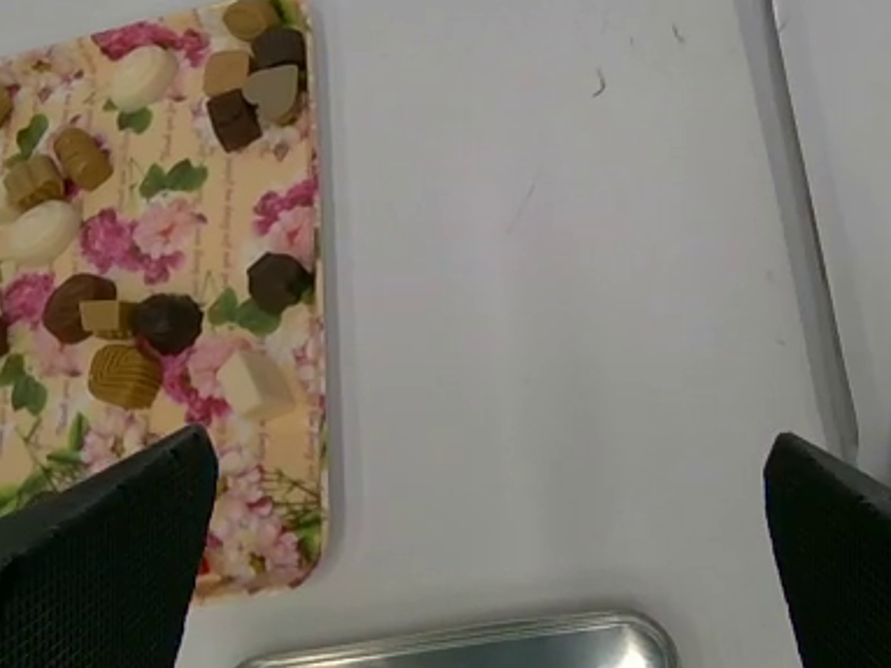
**Question:** Should the hand be moved left or right to match up with the flowered tray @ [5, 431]?
**Answer:** Left.

**Question:** Depth to the chocolate @ [166, 322], please. Use cm. No need to be exact.
**Answer:** ~40 cm.

**Question:** How far is it, along the gripper's heading, from the fingertips to the flowered tray in cm? No need to be exact.
**Answer:** ~16 cm.

**Question:** Compared with the jaws, is the chocolate @ [166, 322] on the left or the right?
**Answer:** Left.

